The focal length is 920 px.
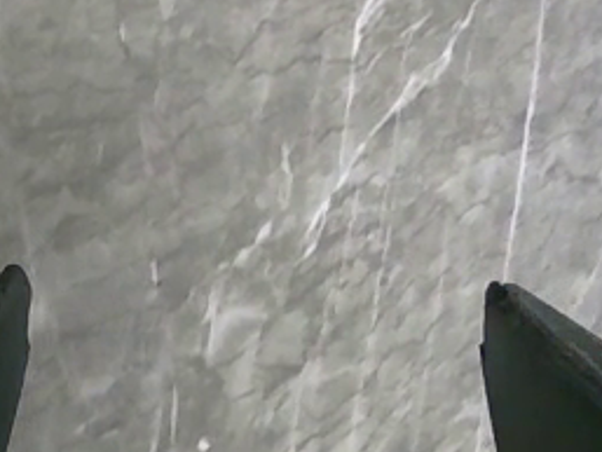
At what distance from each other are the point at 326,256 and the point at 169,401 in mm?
72

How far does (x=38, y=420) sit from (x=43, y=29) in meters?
0.099

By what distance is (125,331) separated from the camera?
0.822 ft

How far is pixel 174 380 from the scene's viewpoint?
263 millimetres

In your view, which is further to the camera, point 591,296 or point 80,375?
point 591,296

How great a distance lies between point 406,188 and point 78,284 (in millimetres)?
132

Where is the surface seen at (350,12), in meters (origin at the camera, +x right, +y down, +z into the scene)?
(0.016, -0.071, 0.301)

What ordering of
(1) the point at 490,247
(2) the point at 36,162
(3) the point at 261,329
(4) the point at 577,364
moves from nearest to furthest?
(4) the point at 577,364 < (2) the point at 36,162 < (3) the point at 261,329 < (1) the point at 490,247

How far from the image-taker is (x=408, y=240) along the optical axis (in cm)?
33.0

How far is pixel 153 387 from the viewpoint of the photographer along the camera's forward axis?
0.847 feet

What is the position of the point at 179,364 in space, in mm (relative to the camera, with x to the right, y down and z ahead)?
(-35, 39, 264)

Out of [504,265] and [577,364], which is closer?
[577,364]

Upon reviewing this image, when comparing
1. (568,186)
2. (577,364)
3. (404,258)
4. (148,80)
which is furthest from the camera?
(568,186)

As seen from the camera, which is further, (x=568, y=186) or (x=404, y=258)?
(x=568, y=186)

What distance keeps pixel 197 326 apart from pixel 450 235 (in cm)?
12.0

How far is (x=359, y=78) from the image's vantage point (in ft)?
1.005

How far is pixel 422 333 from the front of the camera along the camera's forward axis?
339 mm

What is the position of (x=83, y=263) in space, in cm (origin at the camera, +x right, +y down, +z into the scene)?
(-5.7, 1.0, 24.0)

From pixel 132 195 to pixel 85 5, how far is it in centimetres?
5.2

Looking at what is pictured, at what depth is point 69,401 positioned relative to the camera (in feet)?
0.788

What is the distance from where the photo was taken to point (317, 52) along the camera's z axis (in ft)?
0.959

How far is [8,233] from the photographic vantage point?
0.225 meters

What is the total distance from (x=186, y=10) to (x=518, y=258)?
18.8 cm
